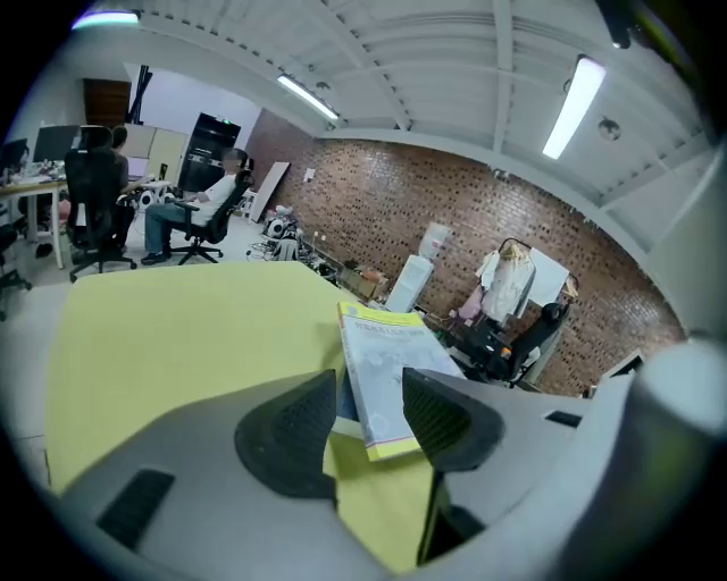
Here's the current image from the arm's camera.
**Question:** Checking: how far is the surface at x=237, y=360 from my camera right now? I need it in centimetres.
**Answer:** about 18.1 centimetres

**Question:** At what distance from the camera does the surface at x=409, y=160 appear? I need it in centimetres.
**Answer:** about 231.0 centimetres

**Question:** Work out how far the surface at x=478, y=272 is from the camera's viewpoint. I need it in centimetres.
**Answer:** about 170.4 centimetres

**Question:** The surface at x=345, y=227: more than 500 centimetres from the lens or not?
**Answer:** no

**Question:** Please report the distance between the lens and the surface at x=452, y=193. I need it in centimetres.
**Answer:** about 207.4 centimetres

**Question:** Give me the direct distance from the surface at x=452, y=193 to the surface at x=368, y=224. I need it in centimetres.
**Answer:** about 136.7 centimetres

